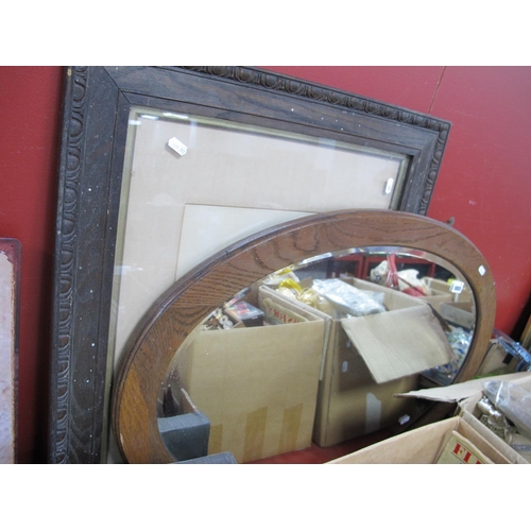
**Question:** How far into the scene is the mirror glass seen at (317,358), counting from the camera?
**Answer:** Approx. 100.5 cm

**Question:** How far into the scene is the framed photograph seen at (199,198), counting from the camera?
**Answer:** Approx. 82.2 cm

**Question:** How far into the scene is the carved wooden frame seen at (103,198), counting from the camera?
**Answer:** Approx. 74.8 cm

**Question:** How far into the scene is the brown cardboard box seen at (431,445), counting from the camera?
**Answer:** Approx. 94.4 cm

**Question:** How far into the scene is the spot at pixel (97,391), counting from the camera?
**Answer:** Approx. 80.9 cm

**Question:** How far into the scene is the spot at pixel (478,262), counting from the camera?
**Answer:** Approx. 109.6 cm

